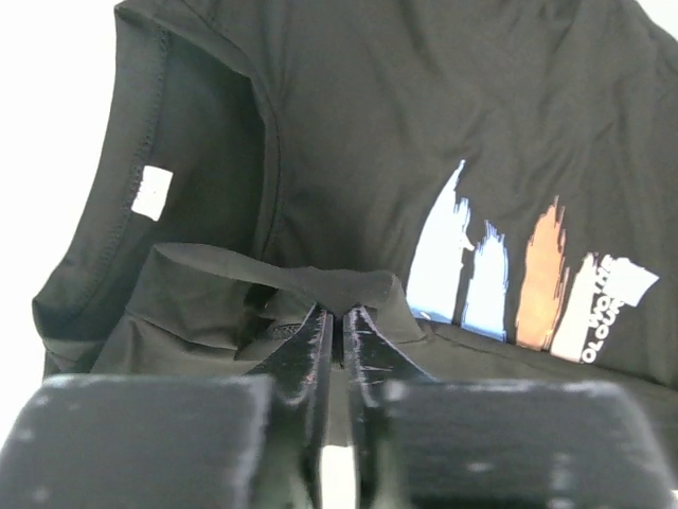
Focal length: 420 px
Input: In the real world, how wide is the white label at 152,196? In cm, please.
Output: approx. 1.3cm
Input: Need to know how long the white label at 152,196 is before moving on. In cm, please.
Output: approx. 2.6cm
